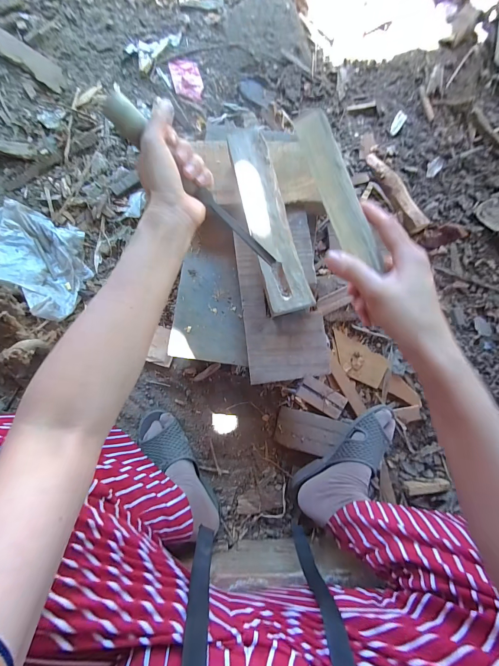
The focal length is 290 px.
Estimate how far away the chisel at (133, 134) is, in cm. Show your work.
Endpoints: (111, 92), (271, 266)
Real size: about 27.5 cm
Size in the image = sqrt((271 - 111)^2 + (266 - 92)^2) = 236 px
Depth = focal length * real size / size in the image = 290 * 27.5 / 236 = 33.8 cm
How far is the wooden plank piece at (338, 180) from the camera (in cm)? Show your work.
Endpoints: (309, 109), (377, 271)
Real size: about 16.9 cm
Size in the image = sqrt((377 - 309)^2 + (271 - 109)^2) = 176 px
Depth = focal length * real size / size in the image = 290 * 16.9 / 176 = 27.8 cm
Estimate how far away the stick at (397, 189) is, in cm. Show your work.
Endpoints: (369, 154), (422, 231)
Real size: about 21.9 cm
Size in the image = sqrt((422 - 369)^2 + (231 - 154)^2) = 93 px
Depth = focal length * real size / size in the image = 290 * 21.9 / 93 = 68.3 cm
